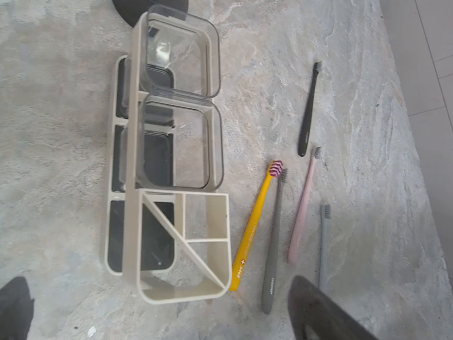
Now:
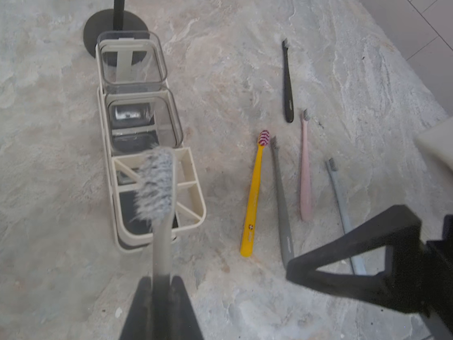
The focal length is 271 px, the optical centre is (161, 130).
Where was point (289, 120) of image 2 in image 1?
[301, 154]
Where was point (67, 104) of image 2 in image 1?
[76, 64]
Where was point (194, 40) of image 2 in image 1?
[232, 29]
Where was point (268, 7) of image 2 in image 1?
[311, 18]
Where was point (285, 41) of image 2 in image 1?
[318, 64]
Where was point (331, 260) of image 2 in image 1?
moved
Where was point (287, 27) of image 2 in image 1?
[323, 48]
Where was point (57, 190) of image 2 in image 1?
[45, 174]
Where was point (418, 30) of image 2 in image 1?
[429, 92]
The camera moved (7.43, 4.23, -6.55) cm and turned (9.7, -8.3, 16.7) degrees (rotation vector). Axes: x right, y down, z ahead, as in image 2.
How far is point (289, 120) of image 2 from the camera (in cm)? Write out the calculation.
Match in image 1: (301, 154)
Lens distortion: small
Without the rotation = (301, 154) rotated by (-9.7, 8.3, -16.7) degrees = (366, 153)
Disparity in x = 366 − 289 = 77 px
Pixels from centre = 366 − 161 = 205 px
Depth = (focal length × move right − pixels from centre × move ahead) ÷ disparity = (271 × 7.43 − 205 × (-6.55)) ÷ 77 = (2013.53 − (-1342.75)) ÷ 77 = 3356.28 ÷ 77 = 43.6 cm
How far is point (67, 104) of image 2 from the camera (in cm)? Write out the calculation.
Match in image 1: (76, 64)
Lens distortion: small
Without the rotation = (76, 64) rotated by (-9.7, 8.3, -16.7) degrees = (110, 132)
Disparity in x = 110 − 67 = 43 px
Pixels from centre = 110 − 161 = -51 px
Depth = (focal length × move right − pixels from centre × move ahead) ÷ disparity = (271 × 7.43 − (-51) × (-6.55)) ÷ 43 = (2013.53 − 334.05) ÷ 43 = 1679.48 ÷ 43 = 39.1 cm
